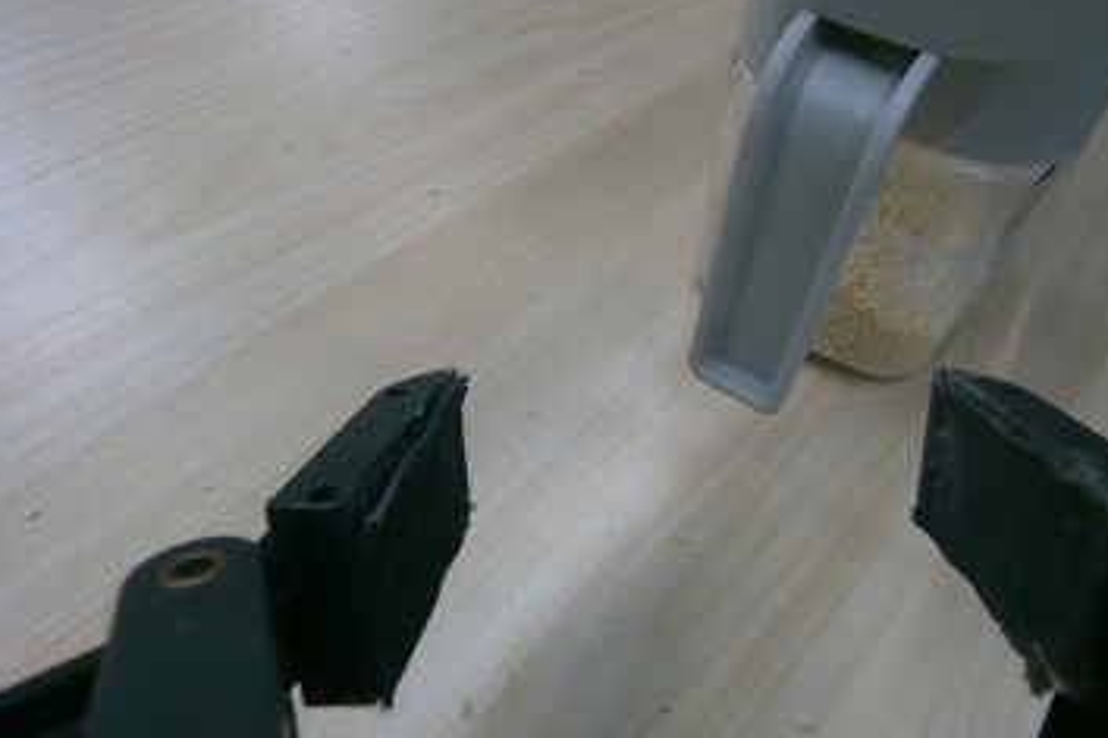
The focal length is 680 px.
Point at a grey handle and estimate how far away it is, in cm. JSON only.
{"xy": [842, 83], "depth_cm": 10.4}
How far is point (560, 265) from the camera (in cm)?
19.7
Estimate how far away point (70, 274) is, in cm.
18.0
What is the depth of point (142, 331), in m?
0.170
